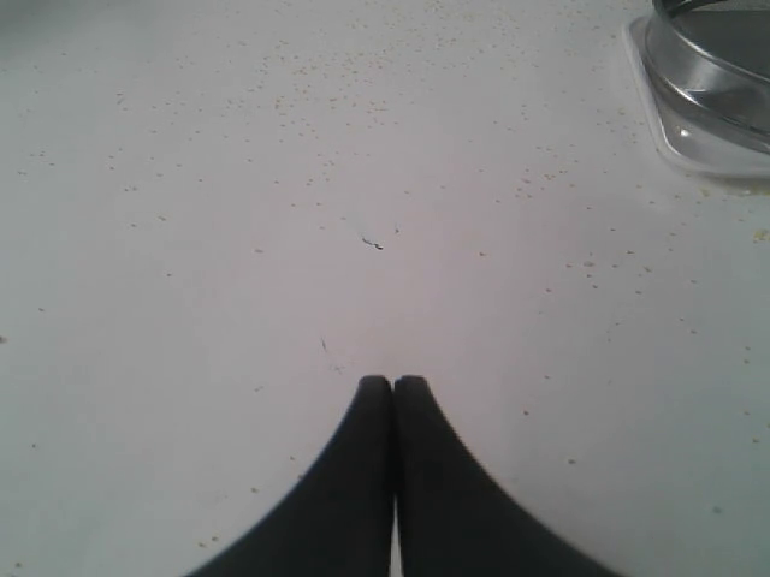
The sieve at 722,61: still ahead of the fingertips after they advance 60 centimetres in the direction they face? No.
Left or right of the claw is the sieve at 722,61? Right.
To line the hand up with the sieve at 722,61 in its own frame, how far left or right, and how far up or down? Right: 18.4 centimetres / up: 6.0 centimetres.
